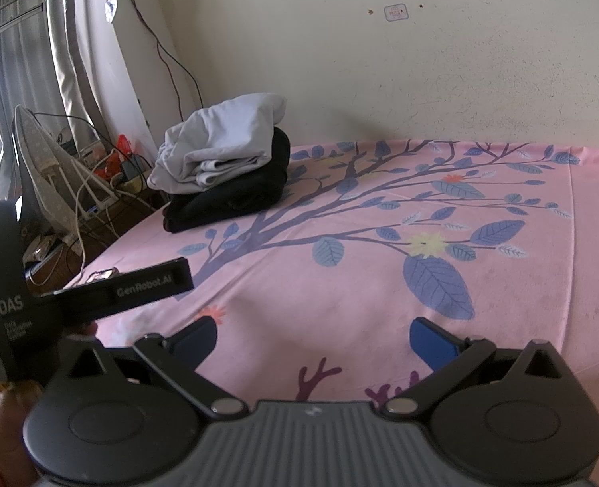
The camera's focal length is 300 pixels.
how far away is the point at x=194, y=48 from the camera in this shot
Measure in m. Its depth is about 0.612 m.
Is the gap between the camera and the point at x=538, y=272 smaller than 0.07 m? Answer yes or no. no
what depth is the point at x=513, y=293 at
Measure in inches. Close to 6.0 in.
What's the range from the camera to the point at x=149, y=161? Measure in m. It's 0.781 m away.
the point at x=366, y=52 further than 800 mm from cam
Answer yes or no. no
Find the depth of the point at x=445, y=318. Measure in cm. 16.0 cm, roughly.
